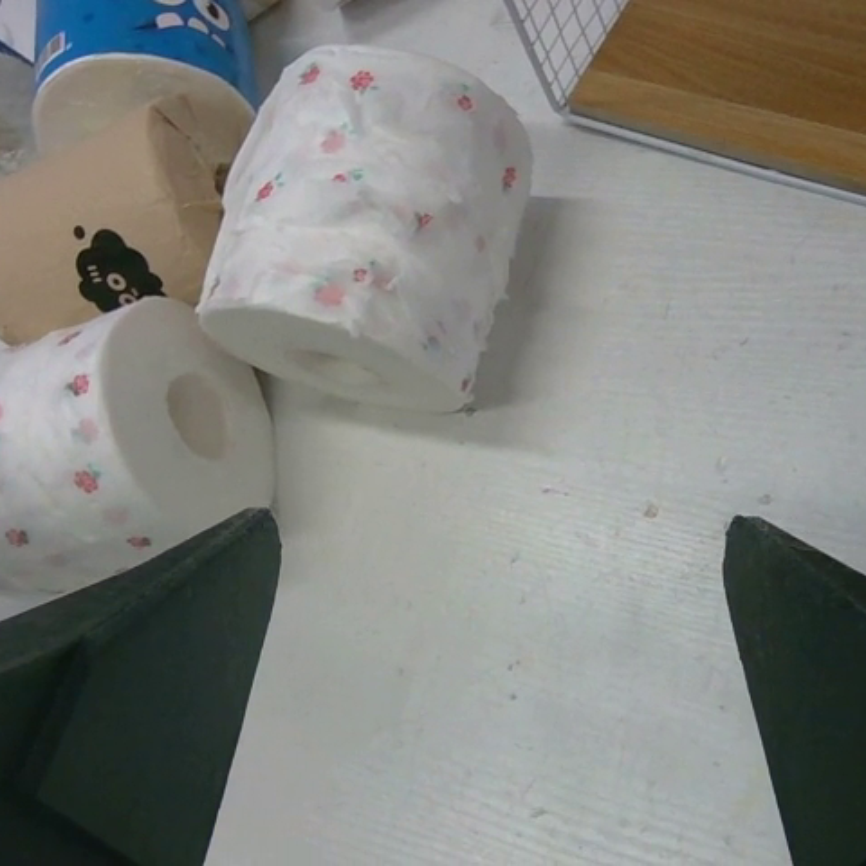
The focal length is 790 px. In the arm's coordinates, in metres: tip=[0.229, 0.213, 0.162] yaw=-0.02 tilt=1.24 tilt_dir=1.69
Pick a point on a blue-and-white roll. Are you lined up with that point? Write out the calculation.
Blue-and-white roll: at (130, 53)
Spot straight below the gripper: (670, 614)
Gap right in the picture ≈ -0.213 m
Gap up in the picture ≈ 0.254 m
Picture right, in the arm's axes = (cos(yaw), sin(yaw)) = (cos(-0.02), sin(-0.02)) = (1.000, -0.020)
Picture up, in the arm's axes = (-sin(yaw), cos(yaw)) = (0.020, 1.000)
Move = gap right · picture right + gap up · picture up = -0.213 · (1.000, -0.020) + 0.254 · (0.020, 1.000) = (-0.208, 0.258) m
New position = tip + move = (0.229, 0.213) + (-0.208, 0.258) = (0.021, 0.471) m
Distance to move = √((-0.208)² + 0.258²) = 0.331 m
Lined up (within 0.02 m)? 0.331 ≥ 0.02, so no
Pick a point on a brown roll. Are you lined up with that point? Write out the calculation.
Brown roll: at (92, 226)
Spot straight below the gripper: (670, 614)
Gap right in the picture ≈ -0.216 m
Gap up in the picture ≈ 0.162 m
Picture right, in the arm's axes = (cos(yaw), sin(yaw)) = (cos(-0.02), sin(-0.02)) = (1.000, -0.020)
Picture up, in the arm's axes = (-sin(yaw), cos(yaw)) = (0.020, 1.000)
Move = gap right · picture right + gap up · picture up = -0.216 · (1.000, -0.020) + 0.162 · (0.020, 1.000) = (-0.213, 0.166) m
New position = tip + move = (0.229, 0.213) + (-0.213, 0.166) = (0.016, 0.379) m
Distance to move = √((-0.213)² + 0.166²) = 0.270 m
Lined up (within 0.02 m)? 0.270 ≥ 0.02, so no
